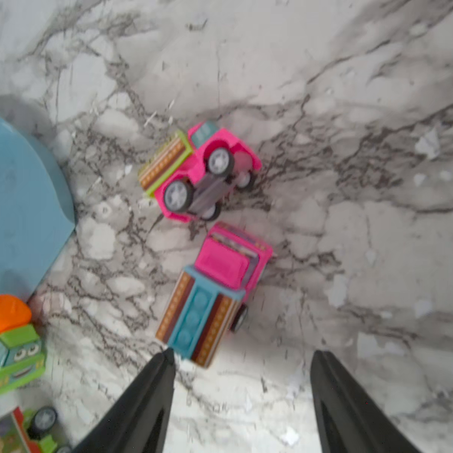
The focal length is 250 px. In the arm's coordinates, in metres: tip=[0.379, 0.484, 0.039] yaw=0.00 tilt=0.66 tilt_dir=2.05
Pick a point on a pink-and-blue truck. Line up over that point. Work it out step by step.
Pink-and-blue truck: pixel (207, 308)
Where the gripper would land: (255, 347)
Error right in the picture ≈ -0.009 m
Error up in the picture ≈ 0.022 m
Picture right, in the arm's axes = (cos(yaw), sin(yaw)) = (cos(0.00), sin(0.00)) = (1.000, 0.000)
Picture up, in the arm's axes = (-sin(yaw), cos(yaw)) = (0.000, 1.000)
Move = error right × picture right + error up × picture up = -0.009 × (1.000, 0.000) + 0.022 × (0.000, 1.000) = (-0.009, 0.022) m
New position = tip + move = (0.379, 0.484) + (-0.009, 0.022) = (0.370, 0.506) m
Length of the move = √((-0.009)² + 0.022²) = 0.024 m
Lined up before moving (within 0.02 m)? 0.024 ≥ 0.02, so no
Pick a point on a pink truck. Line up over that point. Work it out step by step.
Pink truck: pixel (205, 164)
Where the gripper would land: (255, 347)
Error right in the picture ≈ -0.012 m
Error up in the picture ≈ 0.073 m
Picture right, in the arm's axes = (cos(yaw), sin(yaw)) = (cos(0.00), sin(0.00)) = (1.000, 0.000)
Picture up, in the arm's axes = (-sin(yaw), cos(yaw)) = (0.000, 1.000)
Move = error right × picture right + error up × picture up = -0.012 × (1.000, 0.000) + 0.073 × (0.000, 1.000) = (-0.012, 0.073) m
New position = tip + move = (0.379, 0.484) + (-0.012, 0.073) = (0.367, 0.557) m
Length of the move = √((-0.012)² + 0.073²) = 0.074 m
Lined up before moving (within 0.02 m)? 0.074 ≥ 0.02, so no
